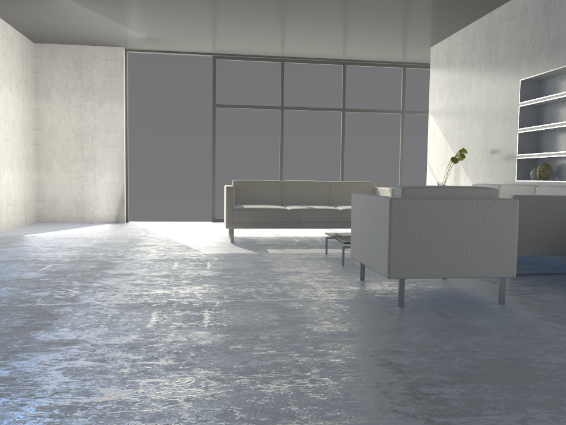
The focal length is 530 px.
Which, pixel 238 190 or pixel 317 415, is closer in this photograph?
pixel 317 415

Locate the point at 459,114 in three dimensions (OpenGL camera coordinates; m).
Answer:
(2.14, 1.19, -6.37)

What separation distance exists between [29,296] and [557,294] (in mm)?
3148

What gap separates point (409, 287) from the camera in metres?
3.38

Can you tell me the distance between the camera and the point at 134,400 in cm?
164

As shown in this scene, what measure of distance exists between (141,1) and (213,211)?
334cm

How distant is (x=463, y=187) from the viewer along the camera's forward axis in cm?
294

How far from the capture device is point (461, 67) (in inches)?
249

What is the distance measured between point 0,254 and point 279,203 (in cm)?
291

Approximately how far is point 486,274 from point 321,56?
568 cm

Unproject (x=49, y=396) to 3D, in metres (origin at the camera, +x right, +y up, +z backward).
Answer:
(-0.74, -0.58, -1.67)

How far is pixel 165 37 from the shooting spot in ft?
22.7

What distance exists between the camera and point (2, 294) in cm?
307

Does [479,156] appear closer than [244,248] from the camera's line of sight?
No

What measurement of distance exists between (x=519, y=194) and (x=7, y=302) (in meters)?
4.09

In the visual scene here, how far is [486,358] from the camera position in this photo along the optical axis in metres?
2.06

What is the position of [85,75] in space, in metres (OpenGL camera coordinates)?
(-2.78, 1.93, -7.47)

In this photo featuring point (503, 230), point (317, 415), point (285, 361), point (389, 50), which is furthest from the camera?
point (389, 50)

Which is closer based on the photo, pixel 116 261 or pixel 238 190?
pixel 116 261

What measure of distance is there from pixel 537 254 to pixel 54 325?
3.21 metres

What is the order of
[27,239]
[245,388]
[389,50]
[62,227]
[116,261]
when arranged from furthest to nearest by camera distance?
[389,50] > [62,227] > [27,239] > [116,261] > [245,388]

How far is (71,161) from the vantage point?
753 cm

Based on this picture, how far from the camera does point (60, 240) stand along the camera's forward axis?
5.60 metres
